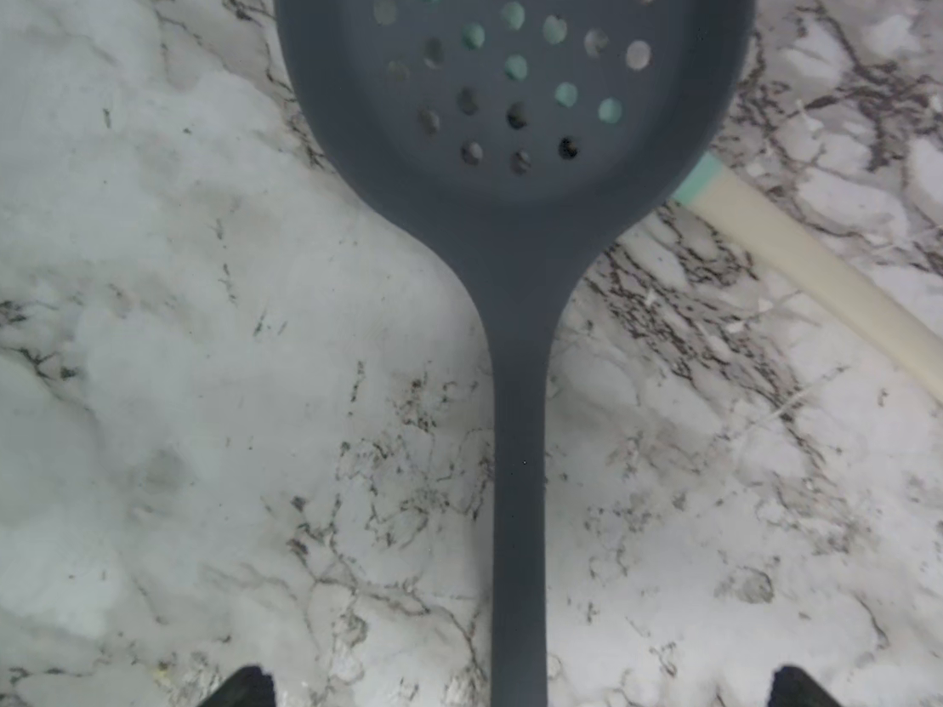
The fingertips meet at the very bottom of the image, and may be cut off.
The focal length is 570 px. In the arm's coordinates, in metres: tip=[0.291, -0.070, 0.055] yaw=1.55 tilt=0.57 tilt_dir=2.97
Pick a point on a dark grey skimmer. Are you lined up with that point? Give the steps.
Dark grey skimmer: at (519, 344)
Going straight down, the gripper lands at: (496, 624)
Error right in the image ≈ 0.006 m
Error up in the image ≈ 0.060 m
Image right, in the arm's axes = (cos(yaw), sin(yaw)) = (cos(1.55), sin(1.55)) = (0.021, 1.000)
Image up, in the arm's axes = (-sin(yaw), cos(yaw)) = (-1.000, 0.021)
Move = error right × image right + error up × image up = 0.006 × (0.021, 1.000) + 0.060 × (-1.000, 0.021) = (-0.060, 0.007) m
Goal = tip + move = (0.291, -0.070) + (-0.060, 0.007) = (0.231, -0.063) m
Distance to move = √((-0.060)² + 0.007²) = 0.060 m
Lined up (within 0.02 m)? 0.060 ≥ 0.02, so no
